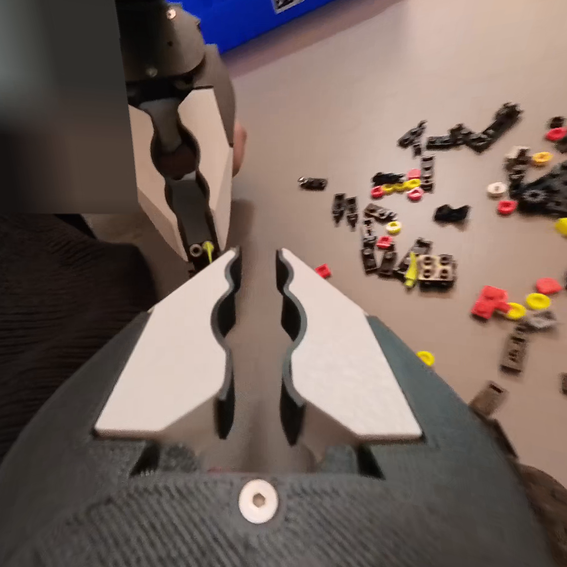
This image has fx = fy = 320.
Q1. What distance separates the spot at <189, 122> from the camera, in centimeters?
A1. roughly 19.1 centimeters

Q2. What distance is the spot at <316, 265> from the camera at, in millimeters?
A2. roughly 217 millimeters

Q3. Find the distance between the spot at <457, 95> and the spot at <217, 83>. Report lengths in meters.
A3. roughly 0.179 meters

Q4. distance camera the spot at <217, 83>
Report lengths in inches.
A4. roughly 7.8 inches

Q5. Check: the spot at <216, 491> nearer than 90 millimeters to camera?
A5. yes

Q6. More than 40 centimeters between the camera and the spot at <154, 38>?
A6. no

